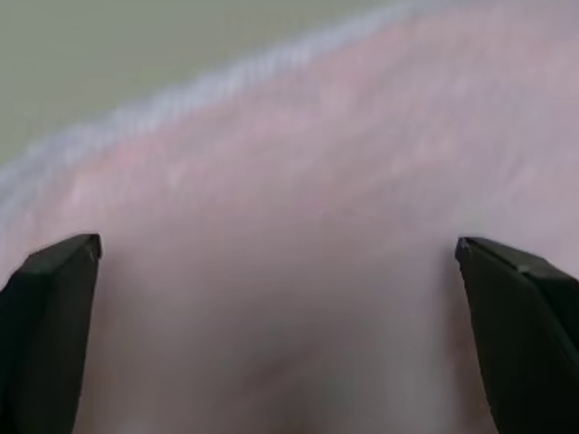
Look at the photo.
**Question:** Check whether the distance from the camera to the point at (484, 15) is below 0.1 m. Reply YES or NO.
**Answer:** NO.

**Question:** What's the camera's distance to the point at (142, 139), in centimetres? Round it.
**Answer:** Around 17 cm.

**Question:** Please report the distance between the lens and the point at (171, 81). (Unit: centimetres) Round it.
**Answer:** Around 18 cm.

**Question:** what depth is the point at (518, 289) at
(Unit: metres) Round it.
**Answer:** Around 0.10 m.

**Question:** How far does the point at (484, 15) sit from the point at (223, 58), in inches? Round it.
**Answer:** Around 3 in.

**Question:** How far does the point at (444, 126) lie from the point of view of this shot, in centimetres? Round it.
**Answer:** Around 17 cm.

